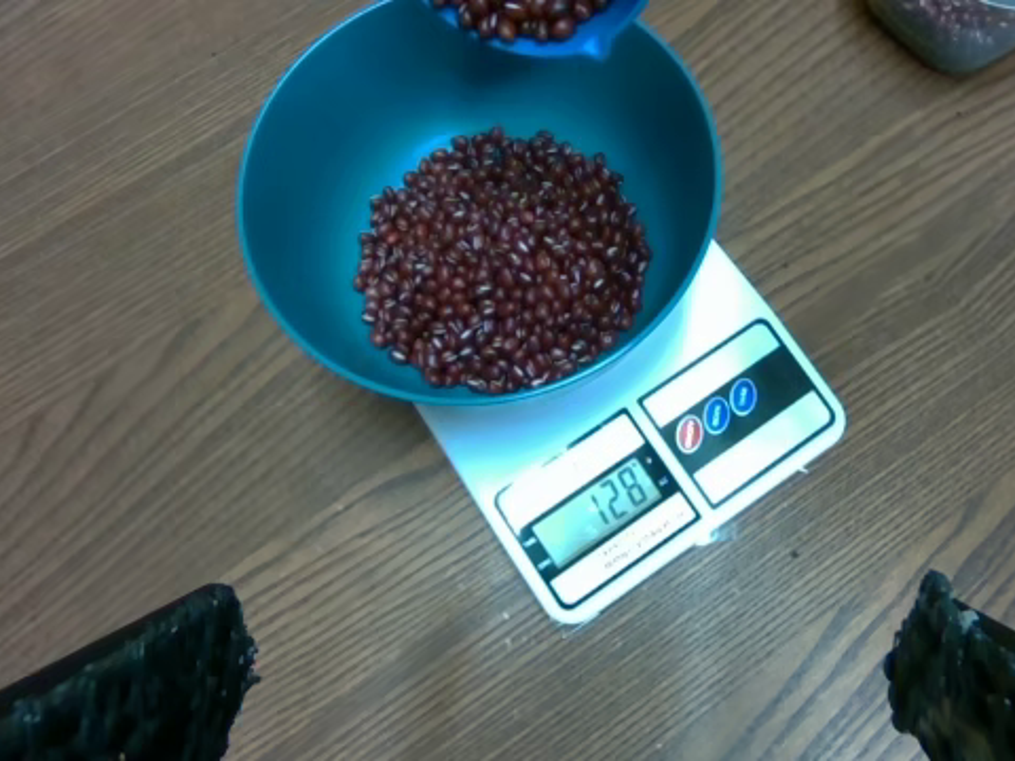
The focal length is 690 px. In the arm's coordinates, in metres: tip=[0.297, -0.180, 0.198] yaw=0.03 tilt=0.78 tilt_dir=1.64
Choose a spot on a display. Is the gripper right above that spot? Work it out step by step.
Display: at (620, 495)
Going straight down, the gripper lands at: (596, 615)
Gap right in the picture ≈ 0.009 m
Gap up in the picture ≈ 0.048 m
Picture right, in the arm's axes = (cos(yaw), sin(yaw)) = (cos(0.03), sin(0.03)) = (1.000, 0.030)
Picture up, in the arm's axes = (-sin(yaw), cos(yaw)) = (-0.030, 1.000)
Move = gap right × picture right + gap up × picture up = 0.009 × (1.000, 0.030) + 0.048 × (-0.030, 1.000) = (0.008, 0.048) m
Goal = tip + move = (0.297, -0.180) + (0.008, 0.048) = (0.305, -0.132) m
Distance to move = √(0.008² + 0.048²) = 0.049 m
Lined up (within 0.02 m)? 0.049 ≥ 0.02, so no
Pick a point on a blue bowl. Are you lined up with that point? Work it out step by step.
Blue bowl: at (396, 85)
Going straight down, the gripper lands at: (596, 615)
Gap right in the picture ≈ -0.085 m
Gap up in the picture ≈ 0.209 m
Picture right, in the arm's axes = (cos(yaw), sin(yaw)) = (cos(0.03), sin(0.03)) = (1.000, 0.030)
Picture up, in the arm's axes = (-sin(yaw), cos(yaw)) = (-0.030, 1.000)
Move = gap right × picture right + gap up × picture up = -0.085 × (1.000, 0.030) + 0.209 × (-0.030, 1.000) = (-0.091, 0.206) m
Goal = tip + move = (0.297, -0.180) + (-0.091, 0.206) = (0.206, 0.026) m
Distance to move = √((-0.091)² + 0.206²) = 0.225 m
Lined up (within 0.02 m)? 0.225 ≥ 0.02, so no
